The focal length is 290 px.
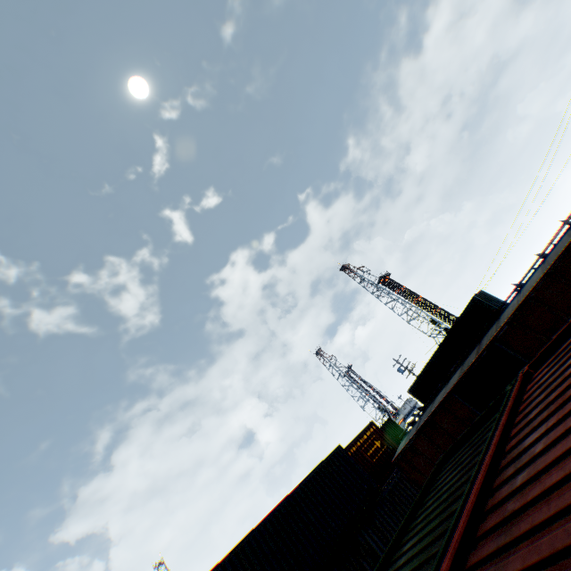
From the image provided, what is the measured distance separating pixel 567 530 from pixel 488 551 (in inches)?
32.5

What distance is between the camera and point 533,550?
5.39 ft

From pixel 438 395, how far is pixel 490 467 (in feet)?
34.2

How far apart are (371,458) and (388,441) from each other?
7.14ft

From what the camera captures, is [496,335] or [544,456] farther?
[496,335]

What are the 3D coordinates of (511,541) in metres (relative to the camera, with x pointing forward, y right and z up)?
(1.91, 1.51, -1.71)

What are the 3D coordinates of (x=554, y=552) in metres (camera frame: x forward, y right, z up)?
(1.49, 1.40, -1.39)

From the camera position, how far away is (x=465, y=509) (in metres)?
2.62

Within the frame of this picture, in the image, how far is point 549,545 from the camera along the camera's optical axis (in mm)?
1552

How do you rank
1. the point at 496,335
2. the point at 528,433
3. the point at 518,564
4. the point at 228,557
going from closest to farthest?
the point at 518,564 < the point at 528,433 < the point at 496,335 < the point at 228,557

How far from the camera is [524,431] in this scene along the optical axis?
3.09m

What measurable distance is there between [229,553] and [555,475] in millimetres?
13977

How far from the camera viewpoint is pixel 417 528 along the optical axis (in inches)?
165

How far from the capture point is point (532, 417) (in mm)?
3184

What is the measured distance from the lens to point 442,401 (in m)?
10.9

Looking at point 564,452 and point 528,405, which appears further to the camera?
point 528,405

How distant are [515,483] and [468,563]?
75 cm

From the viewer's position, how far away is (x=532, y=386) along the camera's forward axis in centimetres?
410

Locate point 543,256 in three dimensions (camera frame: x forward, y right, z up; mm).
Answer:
(9250, 8368, 939)

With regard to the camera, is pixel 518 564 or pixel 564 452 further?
pixel 564 452

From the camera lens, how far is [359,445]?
1964 cm

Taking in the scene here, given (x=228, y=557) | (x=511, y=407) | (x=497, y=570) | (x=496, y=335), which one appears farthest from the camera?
(x=228, y=557)

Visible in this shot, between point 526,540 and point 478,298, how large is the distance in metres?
25.9
